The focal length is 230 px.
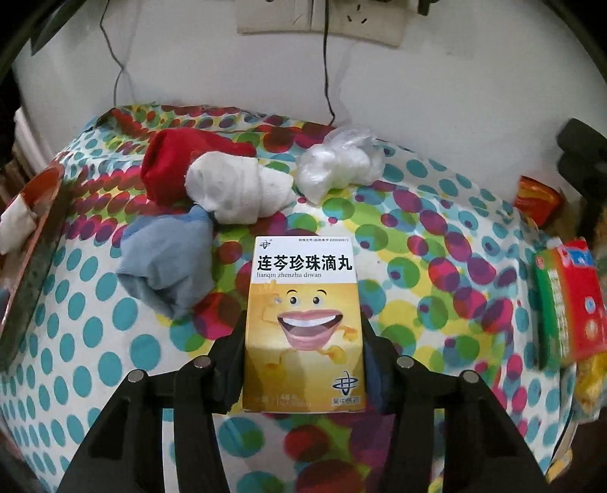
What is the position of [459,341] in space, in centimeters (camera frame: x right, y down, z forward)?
(10.0, 5.4, 11.8)

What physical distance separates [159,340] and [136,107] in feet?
1.178

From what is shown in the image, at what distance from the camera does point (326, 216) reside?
6.63 inches

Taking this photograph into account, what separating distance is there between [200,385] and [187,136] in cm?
16.1

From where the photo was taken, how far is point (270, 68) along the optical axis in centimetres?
19.6

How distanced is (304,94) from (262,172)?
14.8 cm

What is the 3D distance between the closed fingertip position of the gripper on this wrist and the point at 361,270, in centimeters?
4.9

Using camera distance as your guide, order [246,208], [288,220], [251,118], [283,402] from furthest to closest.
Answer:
[251,118] → [288,220] → [246,208] → [283,402]

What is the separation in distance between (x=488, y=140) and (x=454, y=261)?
0.154m

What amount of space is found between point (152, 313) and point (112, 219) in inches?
4.61

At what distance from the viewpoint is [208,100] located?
0.251 meters

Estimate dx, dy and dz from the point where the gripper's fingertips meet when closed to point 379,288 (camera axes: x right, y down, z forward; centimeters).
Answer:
(4.7, -1.7, 1.1)

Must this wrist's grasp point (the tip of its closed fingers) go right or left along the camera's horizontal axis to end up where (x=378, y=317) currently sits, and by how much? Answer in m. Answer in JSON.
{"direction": "right", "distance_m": 0.044}

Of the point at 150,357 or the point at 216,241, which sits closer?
the point at 150,357

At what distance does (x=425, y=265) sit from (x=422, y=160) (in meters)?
0.135

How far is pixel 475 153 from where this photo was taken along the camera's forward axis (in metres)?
0.187

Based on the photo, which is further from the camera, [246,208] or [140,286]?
[246,208]

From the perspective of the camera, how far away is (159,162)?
0.423 ft

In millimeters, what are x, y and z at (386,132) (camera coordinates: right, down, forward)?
(93, -137, 219)

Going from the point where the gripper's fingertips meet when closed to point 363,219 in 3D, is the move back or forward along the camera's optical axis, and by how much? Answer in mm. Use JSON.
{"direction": "forward", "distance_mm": 39}

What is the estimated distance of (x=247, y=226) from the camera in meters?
0.161

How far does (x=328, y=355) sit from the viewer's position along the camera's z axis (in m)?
0.090

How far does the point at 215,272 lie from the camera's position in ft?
0.466

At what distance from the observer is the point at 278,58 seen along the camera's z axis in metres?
0.184

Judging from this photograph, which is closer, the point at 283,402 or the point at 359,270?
the point at 283,402

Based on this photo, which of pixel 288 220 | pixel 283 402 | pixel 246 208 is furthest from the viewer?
pixel 288 220

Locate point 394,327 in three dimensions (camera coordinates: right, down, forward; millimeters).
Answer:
(54, 42, 127)
